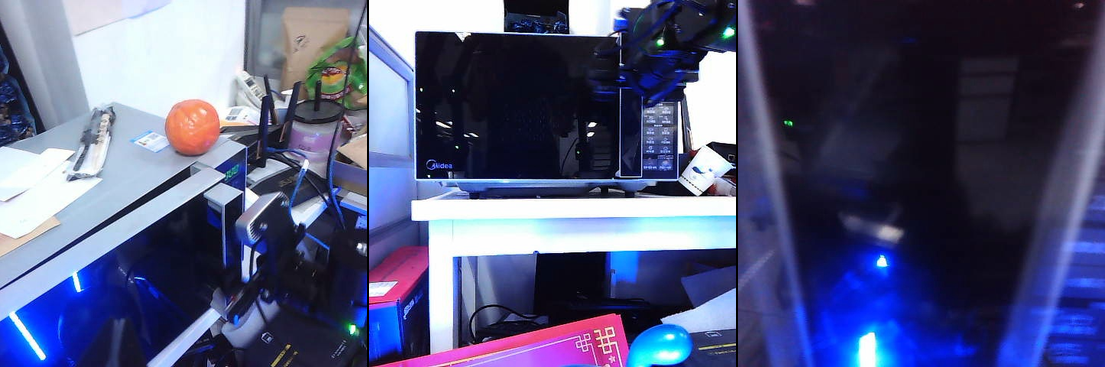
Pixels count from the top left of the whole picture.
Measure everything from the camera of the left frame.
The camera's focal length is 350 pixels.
1. how wide would u say the orange near (192, 127) is
[mm] A rough figure will do. Just the number.
75
2. Guess how far the orange near (192, 127) is from the lens. [mm] A rough figure will do. Just the number.
450
